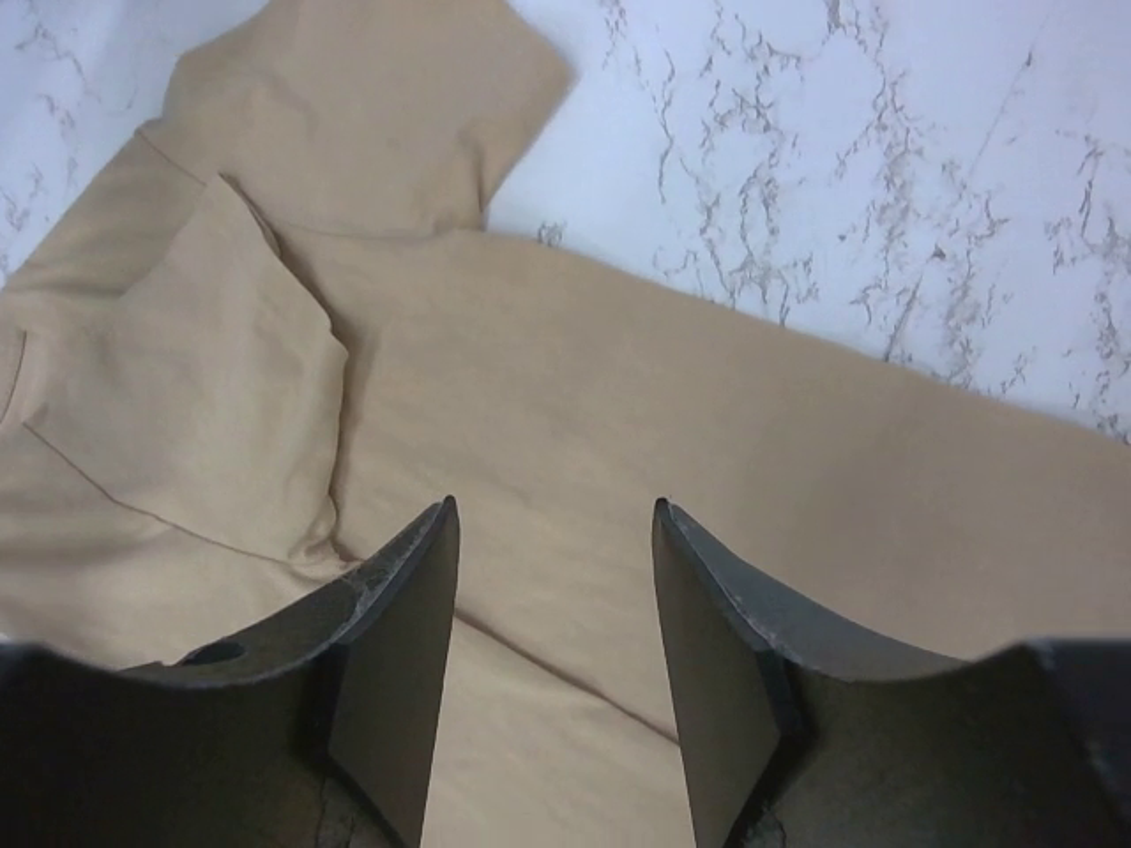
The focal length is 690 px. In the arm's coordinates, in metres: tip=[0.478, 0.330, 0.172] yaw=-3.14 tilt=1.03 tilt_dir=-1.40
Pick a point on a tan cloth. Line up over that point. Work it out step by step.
Tan cloth: pixel (273, 354)
Going straight down, the gripper lands at: (650, 522)
Offset right in the picture ~ -0.190 m
Offset up in the picture ~ 0.086 m
Picture right, in the arm's axes = (cos(yaw), sin(yaw)) = (cos(-3.14), sin(-3.14)) = (-1.000, -0.002)
Picture up, in the arm's axes = (-sin(yaw), cos(yaw)) = (0.002, -1.000)
Move = offset right * picture right + offset up * picture up = -0.190 * (-1.000, -0.002) + 0.086 * (0.002, -1.000) = (0.190, -0.086) m
New position = tip + move = (0.478, 0.330) + (0.190, -0.086) = (0.668, 0.244) m
Distance to move = sqrt(0.190**2 + (-0.086)**2) = 0.209 m
Already lined up (within 0.02 m)? 0.209 >= 0.02, so no
